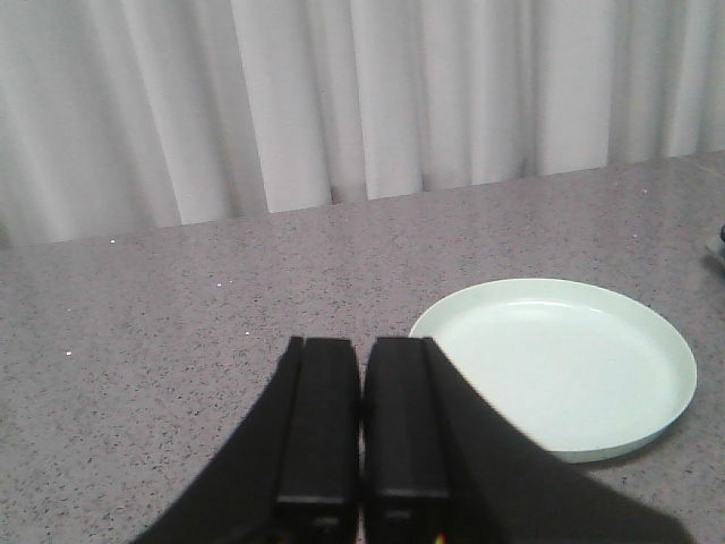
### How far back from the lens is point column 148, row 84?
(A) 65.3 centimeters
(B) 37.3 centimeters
A

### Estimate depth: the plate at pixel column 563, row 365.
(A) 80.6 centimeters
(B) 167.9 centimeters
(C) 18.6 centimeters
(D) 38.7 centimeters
D

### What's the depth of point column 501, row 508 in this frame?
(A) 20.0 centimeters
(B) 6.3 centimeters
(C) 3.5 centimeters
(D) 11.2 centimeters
B

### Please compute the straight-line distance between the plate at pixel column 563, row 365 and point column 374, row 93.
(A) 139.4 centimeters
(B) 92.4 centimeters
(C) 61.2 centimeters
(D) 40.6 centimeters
D

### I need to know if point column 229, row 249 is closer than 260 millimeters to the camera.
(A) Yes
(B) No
B

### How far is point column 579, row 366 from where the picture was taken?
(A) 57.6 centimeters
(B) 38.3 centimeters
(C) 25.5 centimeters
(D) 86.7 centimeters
B

